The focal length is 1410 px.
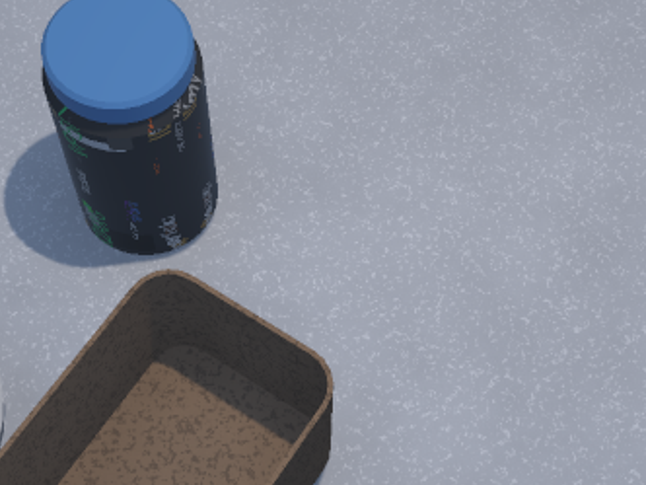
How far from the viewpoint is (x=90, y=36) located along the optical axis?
0.572 meters

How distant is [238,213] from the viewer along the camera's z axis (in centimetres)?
68.9

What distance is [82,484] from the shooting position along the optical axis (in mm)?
626

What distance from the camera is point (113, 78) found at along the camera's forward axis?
1.847ft

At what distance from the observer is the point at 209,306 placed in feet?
1.960

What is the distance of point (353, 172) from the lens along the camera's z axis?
2.294 ft

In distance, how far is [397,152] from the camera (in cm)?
70.4
